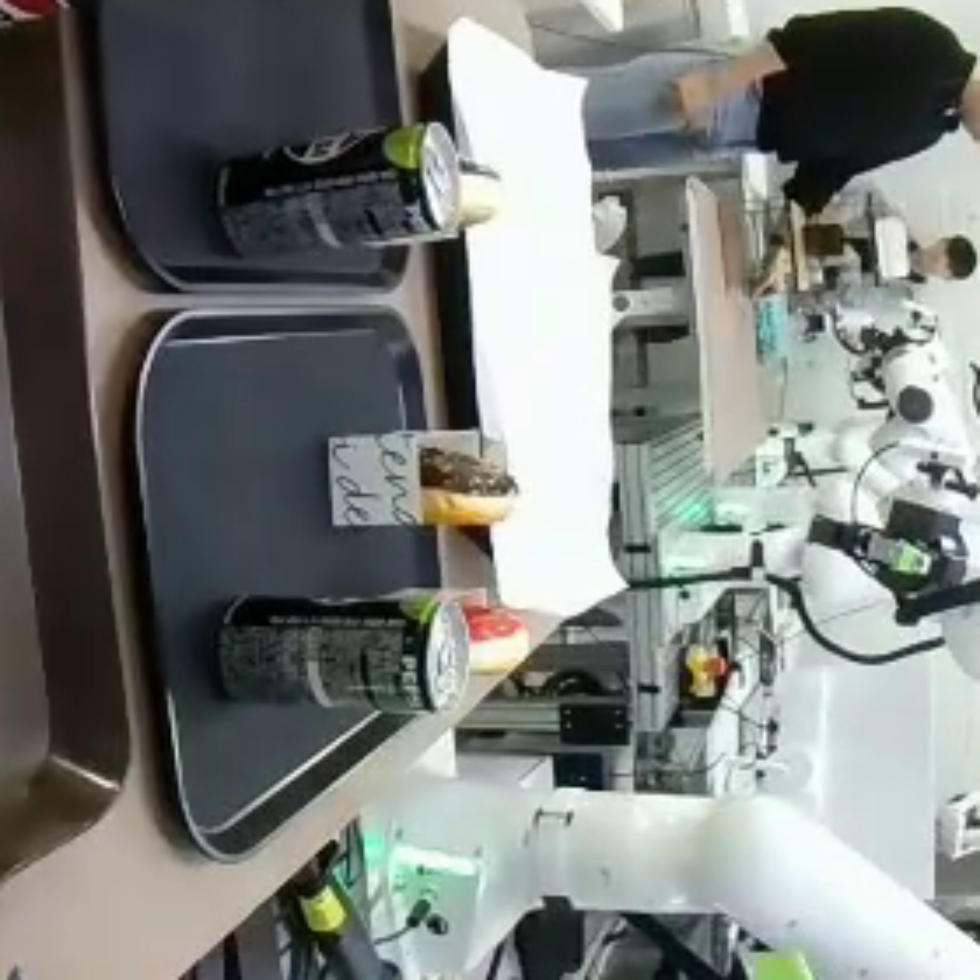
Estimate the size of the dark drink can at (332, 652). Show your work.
Actual size ≈ 12.2 cm
Endpoints: (218, 652), (467, 652)
Size in the image = 467 - 218 = 249 px
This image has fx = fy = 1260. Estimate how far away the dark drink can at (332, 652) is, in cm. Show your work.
Depth = focal length · actual size / size in the image = 1260 · 12.2 / 249 = 61.7 cm
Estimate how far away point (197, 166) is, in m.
0.58
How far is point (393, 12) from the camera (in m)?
0.77
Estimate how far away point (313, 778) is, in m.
0.69
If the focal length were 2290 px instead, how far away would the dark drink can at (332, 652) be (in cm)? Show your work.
Depth = focal length · actual size / size in the image = 2290 · 12.2 / 249 = 112.2 cm
